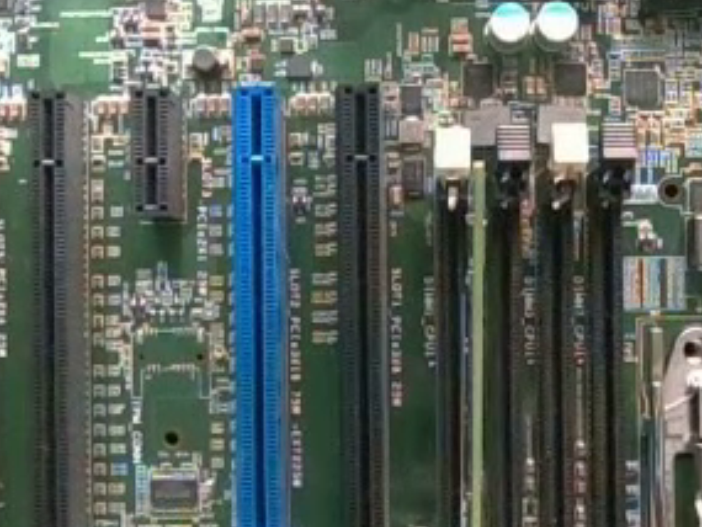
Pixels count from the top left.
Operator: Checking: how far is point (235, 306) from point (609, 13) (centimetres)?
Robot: Around 9.7 centimetres
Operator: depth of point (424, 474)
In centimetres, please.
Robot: Around 19.5 centimetres
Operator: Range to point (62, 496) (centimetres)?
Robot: Around 19.6 centimetres
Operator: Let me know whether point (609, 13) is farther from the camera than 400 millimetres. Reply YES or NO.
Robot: NO
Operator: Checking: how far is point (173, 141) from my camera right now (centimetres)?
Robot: Around 19.9 centimetres
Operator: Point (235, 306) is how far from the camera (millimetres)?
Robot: Around 193 millimetres
